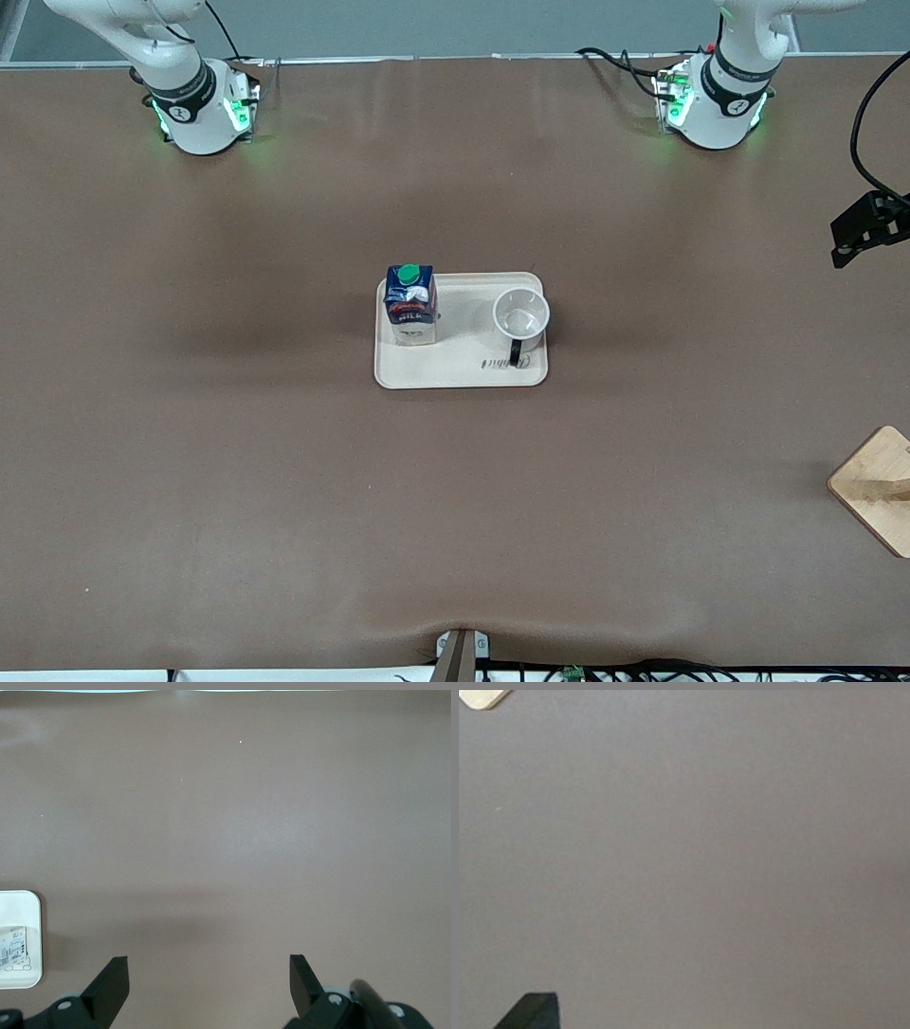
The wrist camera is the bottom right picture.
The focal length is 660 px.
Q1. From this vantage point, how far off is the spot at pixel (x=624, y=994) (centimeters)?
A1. 66.1 cm.

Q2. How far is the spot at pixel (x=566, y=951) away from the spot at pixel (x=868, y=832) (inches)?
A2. 12.0 in.

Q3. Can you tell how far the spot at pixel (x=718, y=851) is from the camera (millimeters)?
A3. 616 mm.

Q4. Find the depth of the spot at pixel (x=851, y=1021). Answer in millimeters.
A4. 628 mm.

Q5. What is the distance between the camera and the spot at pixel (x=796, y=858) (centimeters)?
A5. 60.5 cm.

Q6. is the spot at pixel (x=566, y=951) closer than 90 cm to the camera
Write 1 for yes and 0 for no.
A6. 1

